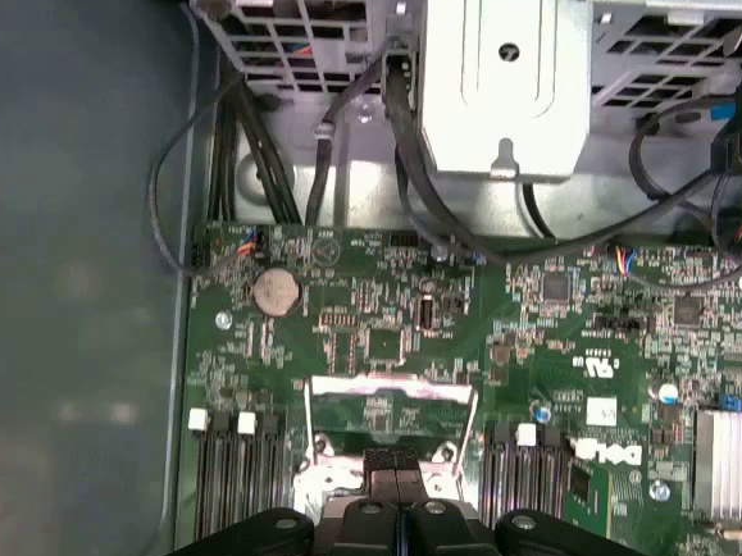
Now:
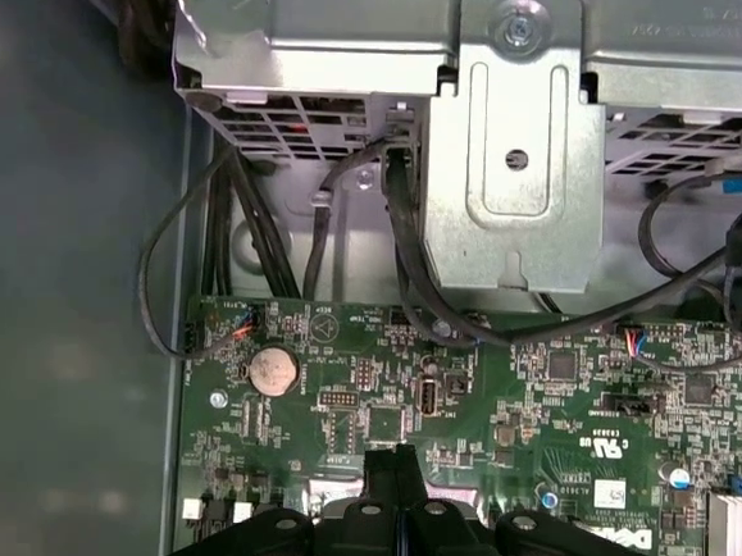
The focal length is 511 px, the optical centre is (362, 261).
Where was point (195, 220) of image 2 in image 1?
[201, 152]
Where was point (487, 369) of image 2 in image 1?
[484, 290]
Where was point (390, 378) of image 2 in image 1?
[389, 300]
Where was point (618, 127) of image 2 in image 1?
[606, 33]
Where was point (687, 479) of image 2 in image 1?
[676, 396]
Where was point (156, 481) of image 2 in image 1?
[164, 394]
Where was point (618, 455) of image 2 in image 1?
[609, 374]
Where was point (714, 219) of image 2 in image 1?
[702, 151]
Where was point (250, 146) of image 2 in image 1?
[255, 73]
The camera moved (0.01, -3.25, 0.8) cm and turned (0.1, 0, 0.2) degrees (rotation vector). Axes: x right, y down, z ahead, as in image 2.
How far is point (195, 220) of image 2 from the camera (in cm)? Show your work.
In image 1: (201, 152)
Lens distortion: small
With the camera's turn undone = (201, 152) rotated by (-0.1, 0, -0.2) degrees = (201, 153)
Parallax in y = 153 - 220 = -67 px
Pixels from centre = 153 - 261 = -108 px
Depth = (focal length · move down - pixels from centre · move ahead) / parallax = (511 · (-3.25) - (-108) · 0.8) / (-67) = (-1660.75 - (-86.4)) / (-67) = -1574.35 / (-67) = 23.5 cm
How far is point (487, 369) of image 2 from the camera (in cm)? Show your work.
In image 1: (484, 290)
Lens distortion: small
With the camera's turn undone = (484, 290) rotated by (-0.1, 0, -0.2) degrees = (484, 290)
Parallax in y = 290 - 369 = -79 px
Pixels from centre = 290 - 261 = 29 px
Depth = (focal length · move down - pixels from centre · move ahead) / parallax = (511 · (-3.25) - 29 · 0.8) / (-79) = (-1660.75 - 23.2) / (-79) = -1683.95 / (-79) = 21.3 cm
